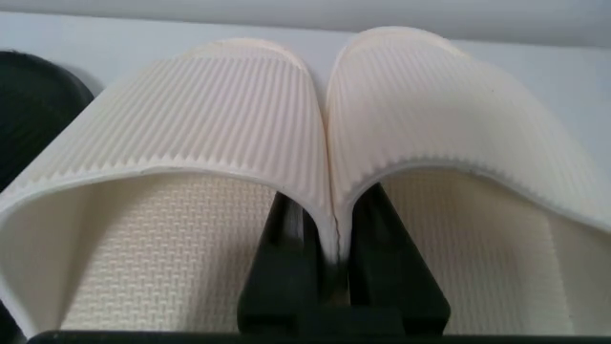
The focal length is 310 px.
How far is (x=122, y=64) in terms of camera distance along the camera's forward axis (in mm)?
220

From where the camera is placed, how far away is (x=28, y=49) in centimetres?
22.3

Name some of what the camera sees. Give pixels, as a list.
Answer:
- white slippers (229, 134)
